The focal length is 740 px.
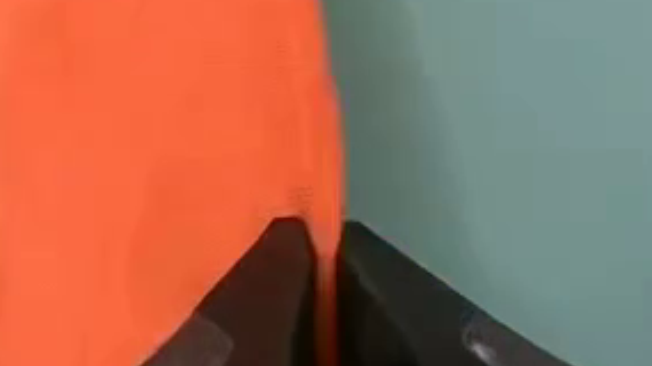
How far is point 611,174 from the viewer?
0.489 ft

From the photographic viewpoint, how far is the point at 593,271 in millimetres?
143

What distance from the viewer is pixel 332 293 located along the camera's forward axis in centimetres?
9.7

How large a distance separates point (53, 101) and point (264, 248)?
0.282ft

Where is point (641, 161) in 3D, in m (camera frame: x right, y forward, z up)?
(0.060, 0.149, 0.005)

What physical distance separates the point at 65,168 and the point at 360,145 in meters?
0.06

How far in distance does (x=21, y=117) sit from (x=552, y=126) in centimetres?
11.3

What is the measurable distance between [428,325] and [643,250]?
0.08 metres

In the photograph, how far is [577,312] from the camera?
14.1 cm

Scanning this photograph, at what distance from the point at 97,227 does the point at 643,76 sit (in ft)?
0.38

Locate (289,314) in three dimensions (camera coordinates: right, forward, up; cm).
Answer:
(-0.4, 7.6, -1.3)

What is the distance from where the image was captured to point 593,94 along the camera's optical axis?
15.5 cm

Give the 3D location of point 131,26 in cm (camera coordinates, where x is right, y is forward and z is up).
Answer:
(-4.4, 16.2, 3.5)

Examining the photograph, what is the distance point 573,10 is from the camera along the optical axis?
0.16 metres

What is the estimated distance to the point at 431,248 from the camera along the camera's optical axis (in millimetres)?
149

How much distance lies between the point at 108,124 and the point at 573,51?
99 mm

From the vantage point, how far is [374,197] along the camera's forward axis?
155mm

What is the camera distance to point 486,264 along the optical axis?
146 millimetres
